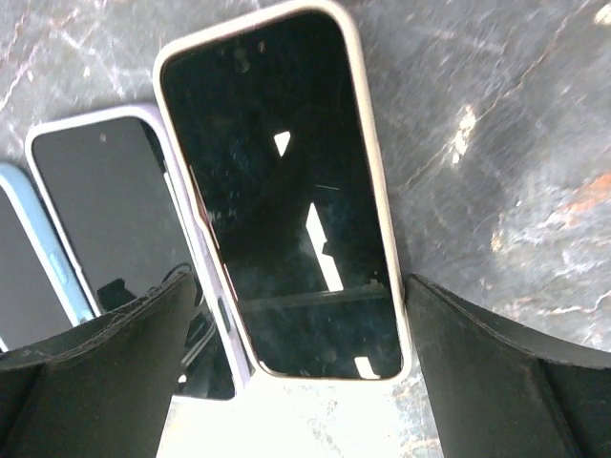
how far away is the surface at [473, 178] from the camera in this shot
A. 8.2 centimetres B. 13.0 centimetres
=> B
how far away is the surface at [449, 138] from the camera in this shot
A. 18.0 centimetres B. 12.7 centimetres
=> B
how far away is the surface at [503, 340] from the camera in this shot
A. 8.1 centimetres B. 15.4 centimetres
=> A
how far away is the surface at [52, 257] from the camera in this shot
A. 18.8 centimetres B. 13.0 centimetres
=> A
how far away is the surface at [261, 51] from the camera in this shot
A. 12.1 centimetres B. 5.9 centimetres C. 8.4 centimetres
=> A
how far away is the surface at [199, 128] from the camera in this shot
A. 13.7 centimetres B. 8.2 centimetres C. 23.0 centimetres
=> A
